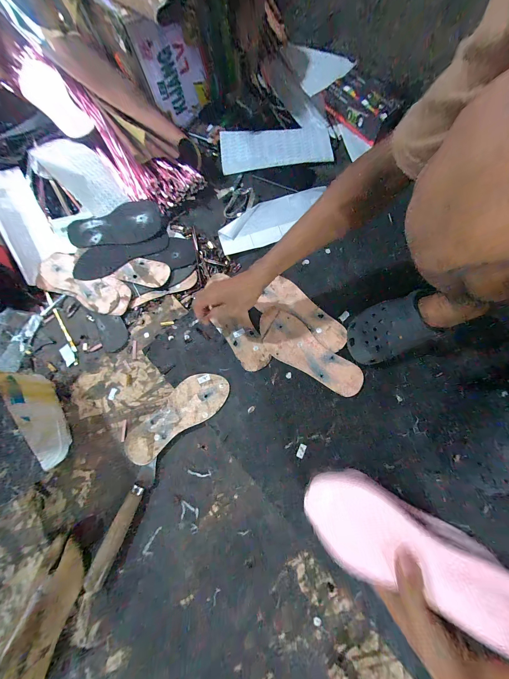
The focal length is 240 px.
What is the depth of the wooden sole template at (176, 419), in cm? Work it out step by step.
Edge pixels: (125, 454), (225, 378)
True size ≈ 24.9 cm
Size in the image = √((225 − 125)² + (454 − 378)²) = 126 px
Distance = focal length × true size / size in the image = 240 × 24.9 / 126 = 47.4 cm
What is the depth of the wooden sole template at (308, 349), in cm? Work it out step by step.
Edge pixels: (262, 312), (358, 394)
True size ≈ 25.7 cm
Size in the image = √((358 − 262)² + (394 − 312)²) = 126 px
Distance = focal length × true size / size in the image = 240 × 25.7 / 126 = 49.0 cm
